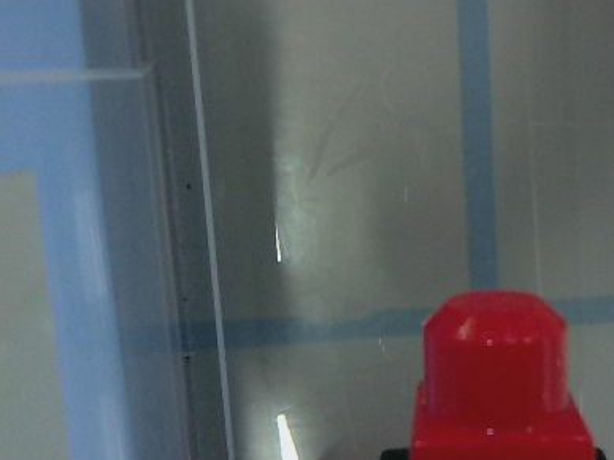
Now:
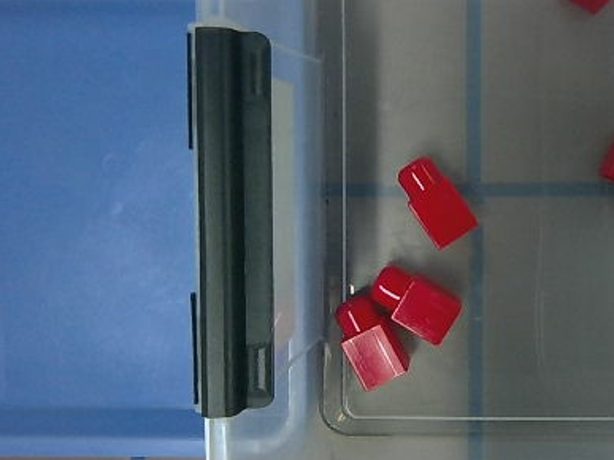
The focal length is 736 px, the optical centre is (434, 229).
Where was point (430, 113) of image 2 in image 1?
[388, 171]
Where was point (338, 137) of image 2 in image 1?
[199, 230]
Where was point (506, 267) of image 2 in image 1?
hidden
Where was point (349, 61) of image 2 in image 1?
[209, 69]
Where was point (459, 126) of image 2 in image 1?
[448, 194]
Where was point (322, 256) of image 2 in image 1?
out of view
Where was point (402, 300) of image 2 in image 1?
out of view
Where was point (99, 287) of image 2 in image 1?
out of view
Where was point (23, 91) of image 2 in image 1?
out of view
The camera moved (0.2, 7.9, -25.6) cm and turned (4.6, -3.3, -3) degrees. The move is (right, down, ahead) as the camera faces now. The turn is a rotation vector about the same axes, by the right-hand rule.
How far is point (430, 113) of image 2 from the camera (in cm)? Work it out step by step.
In image 1: (388, 171)
Lens distortion: small
Corrected for the turn = (388, 171) rotated by (-4.6, 3.3, 3) degrees = (432, 229)
Parallax in y = 229 − 113 = 116 px
Pixels from centre = 229 − 229 = 0 px
Depth = (focal length × move down − pixels from centre × move ahead) / parallax = (736 × 7.9 − 0 × (-25.6)) / 116 = (5814.4 − 0) / 116 = 5814.4 / 116 = 50.1 cm
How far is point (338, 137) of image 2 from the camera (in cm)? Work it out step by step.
In image 1: (199, 230)
Lens distortion: small
Corrected for the turn = (199, 230) rotated by (-4.6, 3.3, 3) degrees = (243, 278)
Parallax in y = 278 − 137 = 141 px
Pixels from centre = 278 − 229 = 49 px
Depth = (focal length × move down − pixels from centre × move ahead) / parallax = (736 × 7.9 − 49 × (-25.6)) / 141 = (5814.4 − (-1254.4)) / 141 = 7068.8 / 141 = 50.1 cm
